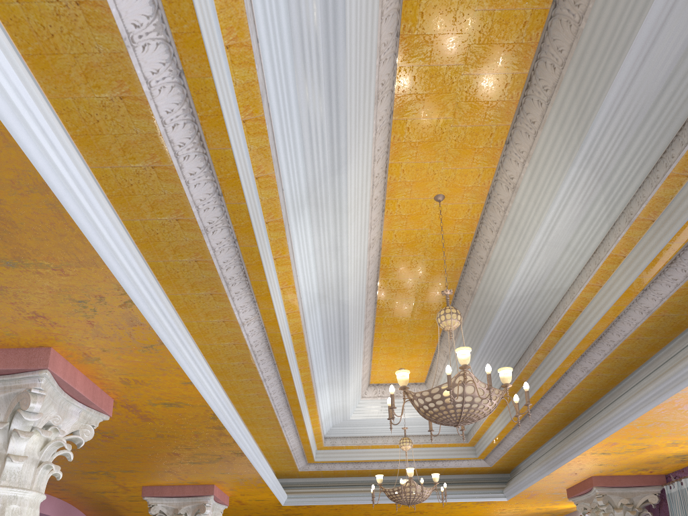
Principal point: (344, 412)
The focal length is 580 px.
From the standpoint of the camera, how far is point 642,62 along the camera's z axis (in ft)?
10.6

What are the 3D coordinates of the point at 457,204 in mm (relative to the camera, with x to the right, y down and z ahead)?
(1007, -1851, 5118)

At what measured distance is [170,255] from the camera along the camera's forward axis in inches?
149

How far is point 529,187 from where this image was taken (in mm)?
4483

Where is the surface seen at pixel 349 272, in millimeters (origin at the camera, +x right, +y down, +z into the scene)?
(52, -1286, 5275)

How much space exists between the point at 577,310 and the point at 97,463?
18.3 feet

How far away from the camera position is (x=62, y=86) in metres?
2.54

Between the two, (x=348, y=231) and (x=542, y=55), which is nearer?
(x=542, y=55)

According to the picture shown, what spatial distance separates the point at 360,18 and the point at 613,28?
1396mm

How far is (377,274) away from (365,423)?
3901 millimetres

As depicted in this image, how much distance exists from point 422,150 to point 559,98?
1080 mm

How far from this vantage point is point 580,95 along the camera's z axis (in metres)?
3.59

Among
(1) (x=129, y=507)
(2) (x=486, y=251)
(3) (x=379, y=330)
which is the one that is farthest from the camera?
(1) (x=129, y=507)

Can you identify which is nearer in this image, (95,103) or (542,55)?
(95,103)

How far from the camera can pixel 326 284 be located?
17.7 feet

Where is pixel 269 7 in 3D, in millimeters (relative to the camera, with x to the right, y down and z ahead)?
(-359, -1958, 2781)

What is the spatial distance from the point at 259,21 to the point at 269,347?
292 cm

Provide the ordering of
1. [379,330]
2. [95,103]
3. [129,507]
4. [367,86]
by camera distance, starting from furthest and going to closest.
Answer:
[129,507] → [379,330] → [367,86] → [95,103]

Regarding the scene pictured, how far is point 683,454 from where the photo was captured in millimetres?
7117

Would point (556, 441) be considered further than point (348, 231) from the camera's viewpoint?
Yes

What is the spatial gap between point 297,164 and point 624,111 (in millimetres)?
2067

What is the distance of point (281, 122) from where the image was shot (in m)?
3.42

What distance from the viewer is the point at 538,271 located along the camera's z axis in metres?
5.26
